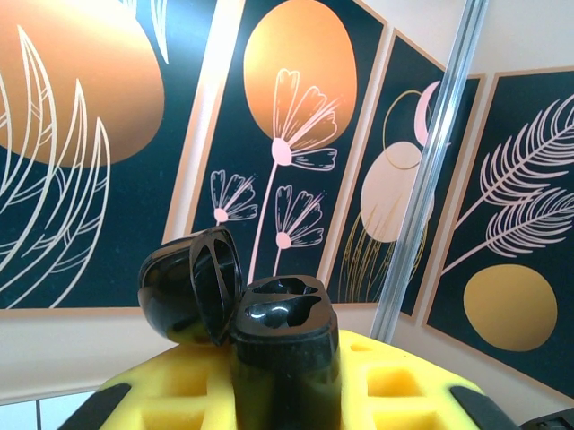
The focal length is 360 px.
Along the camera's viewing axis, the black charging case located at (285, 345) is six centimetres out.
From point (94, 15) to the black charging case located at (285, 345) it is fifty-two centimetres.
The depth of point (94, 15) is forty-four centimetres.
